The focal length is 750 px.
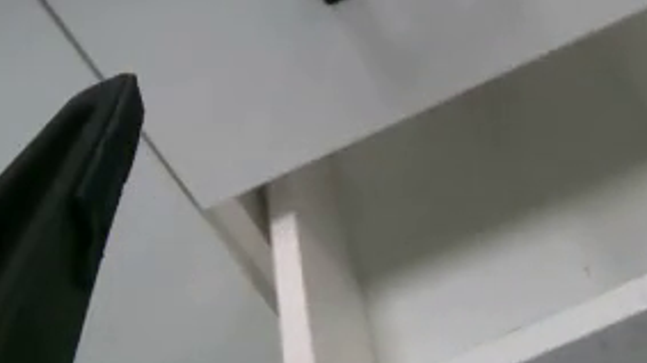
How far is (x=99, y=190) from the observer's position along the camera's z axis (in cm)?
11.1

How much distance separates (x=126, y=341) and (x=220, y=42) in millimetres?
243

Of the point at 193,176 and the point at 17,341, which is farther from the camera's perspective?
the point at 193,176

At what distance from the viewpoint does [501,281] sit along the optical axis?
1.899 feet

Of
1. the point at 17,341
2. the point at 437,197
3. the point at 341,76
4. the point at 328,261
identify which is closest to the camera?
the point at 17,341

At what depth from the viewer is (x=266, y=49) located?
1.454 ft

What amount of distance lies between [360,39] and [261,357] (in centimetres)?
26.5

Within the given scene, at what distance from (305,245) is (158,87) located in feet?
0.48

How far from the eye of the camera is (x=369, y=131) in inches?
18.97

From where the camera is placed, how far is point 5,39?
42.2cm

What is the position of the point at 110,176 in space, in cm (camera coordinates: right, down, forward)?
(-3.2, -0.1, 11.6)

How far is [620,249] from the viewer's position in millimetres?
551

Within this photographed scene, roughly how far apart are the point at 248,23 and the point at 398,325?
0.28m

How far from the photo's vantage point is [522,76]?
2.438 ft

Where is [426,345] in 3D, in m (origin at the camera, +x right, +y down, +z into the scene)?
(0.078, 0.122, 0.567)

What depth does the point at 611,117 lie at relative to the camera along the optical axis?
0.65 meters

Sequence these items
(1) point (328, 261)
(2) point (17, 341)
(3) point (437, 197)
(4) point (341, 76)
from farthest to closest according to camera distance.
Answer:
(3) point (437, 197)
(1) point (328, 261)
(4) point (341, 76)
(2) point (17, 341)

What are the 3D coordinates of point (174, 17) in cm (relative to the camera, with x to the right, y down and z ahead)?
(-8.3, -9.3, 42.6)

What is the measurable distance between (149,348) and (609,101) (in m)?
0.44

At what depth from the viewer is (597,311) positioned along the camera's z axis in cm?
32.3

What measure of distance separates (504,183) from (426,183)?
0.242ft

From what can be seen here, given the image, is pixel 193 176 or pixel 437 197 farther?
pixel 437 197
